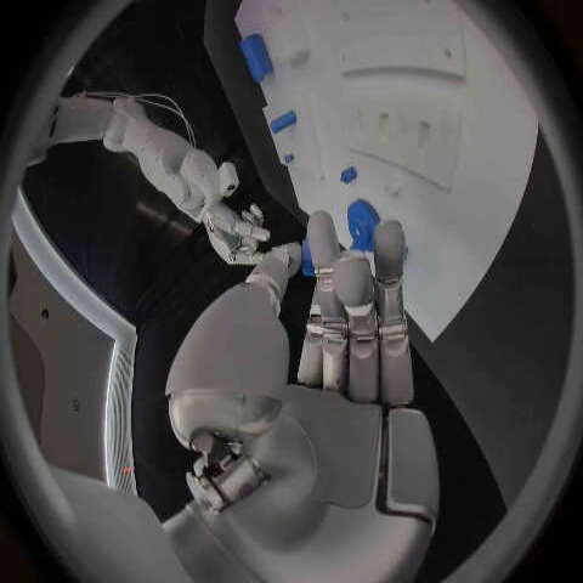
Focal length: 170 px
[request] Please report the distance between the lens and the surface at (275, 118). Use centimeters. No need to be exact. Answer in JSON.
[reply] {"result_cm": 24}
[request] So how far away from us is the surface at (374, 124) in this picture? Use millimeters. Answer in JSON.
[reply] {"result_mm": 111}
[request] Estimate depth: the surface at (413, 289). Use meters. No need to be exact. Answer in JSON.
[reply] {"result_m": 0.19}
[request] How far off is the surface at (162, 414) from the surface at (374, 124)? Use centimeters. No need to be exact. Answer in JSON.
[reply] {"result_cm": 132}
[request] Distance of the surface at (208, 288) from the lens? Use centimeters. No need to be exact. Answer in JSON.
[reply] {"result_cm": 113}
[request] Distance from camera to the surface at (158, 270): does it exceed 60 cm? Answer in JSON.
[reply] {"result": true}
